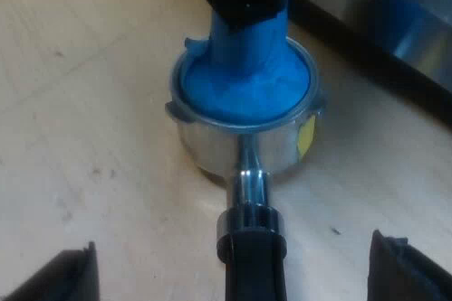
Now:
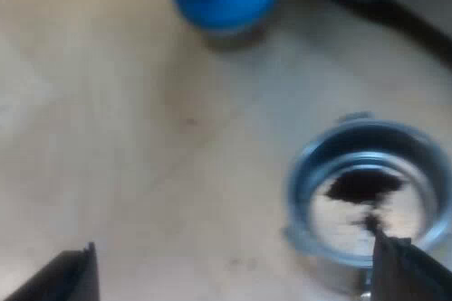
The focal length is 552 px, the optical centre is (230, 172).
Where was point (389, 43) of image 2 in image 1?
hidden
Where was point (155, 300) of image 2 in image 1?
[10, 202]
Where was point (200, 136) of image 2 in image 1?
[73, 65]
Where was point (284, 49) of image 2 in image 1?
[160, 2]
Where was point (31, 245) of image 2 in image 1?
out of view
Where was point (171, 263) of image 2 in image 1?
[31, 171]
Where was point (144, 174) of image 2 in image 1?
[11, 95]
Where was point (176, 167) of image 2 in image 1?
[45, 90]
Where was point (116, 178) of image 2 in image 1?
out of view
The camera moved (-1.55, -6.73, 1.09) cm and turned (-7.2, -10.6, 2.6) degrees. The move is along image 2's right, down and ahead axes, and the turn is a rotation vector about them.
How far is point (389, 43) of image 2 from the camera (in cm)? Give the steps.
Same point in image 1: hidden, so can't triangulate
Depth by eye ≈ 27.3 cm
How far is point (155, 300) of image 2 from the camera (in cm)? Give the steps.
Same point in image 1: (10, 202)
Lens distortion: small
With the camera's turn undone = (10, 202) rotated by (7.2, 10.6, -2.6) degrees = (121, 140)
Disparity in y = 140 - 300 = -160 px
Pixels from centre = 140 - 172 = -32 px
Depth = (focal length · move down - pixels from centre · move ahead) / disparity = (552 · (-6.73) - (-32) · 1.09) / (-160) = (-3714.96 - (-34.88)) / (-160) = -3680.08 / (-160) = 23.0 cm
